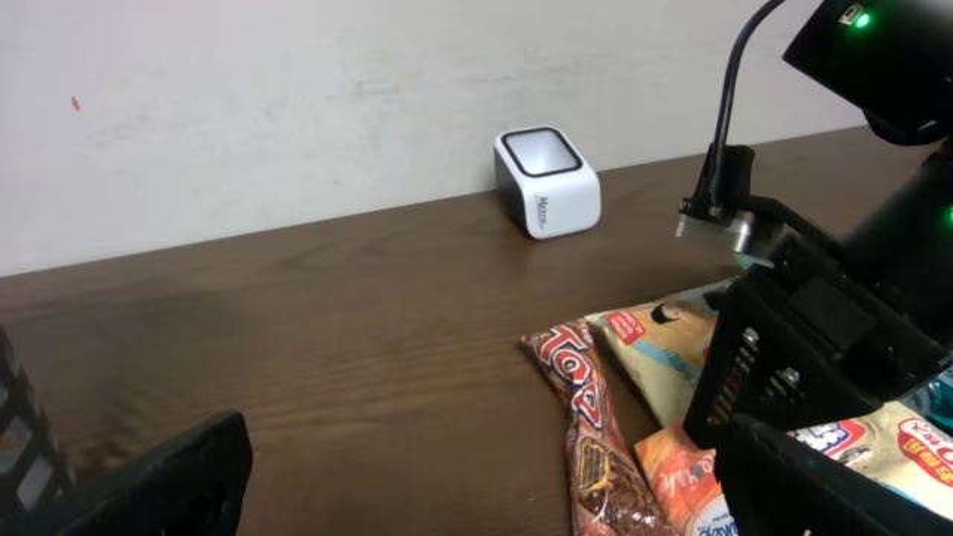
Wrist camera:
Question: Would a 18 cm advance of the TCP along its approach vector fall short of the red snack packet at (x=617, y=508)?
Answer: no

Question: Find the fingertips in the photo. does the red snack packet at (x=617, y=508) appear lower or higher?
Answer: lower

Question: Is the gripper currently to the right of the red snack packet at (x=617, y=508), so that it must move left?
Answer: no

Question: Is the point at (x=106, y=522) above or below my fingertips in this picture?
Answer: below

